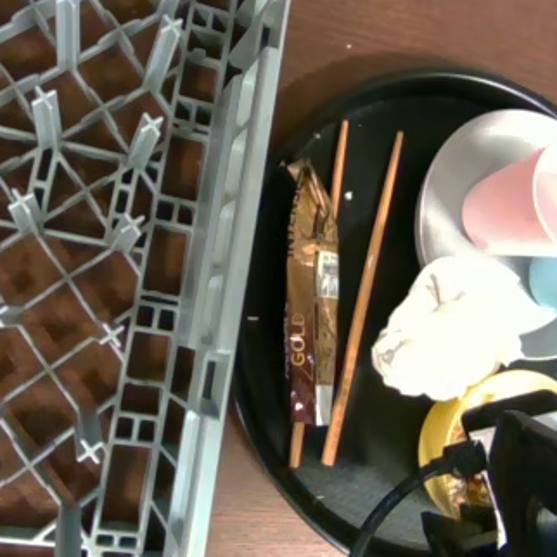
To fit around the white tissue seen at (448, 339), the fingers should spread 0.108 metres.
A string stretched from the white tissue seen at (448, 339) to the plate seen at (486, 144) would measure 0.158 metres.
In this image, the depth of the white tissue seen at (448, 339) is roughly 0.353 metres.
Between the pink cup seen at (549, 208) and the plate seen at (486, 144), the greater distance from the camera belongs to the plate.
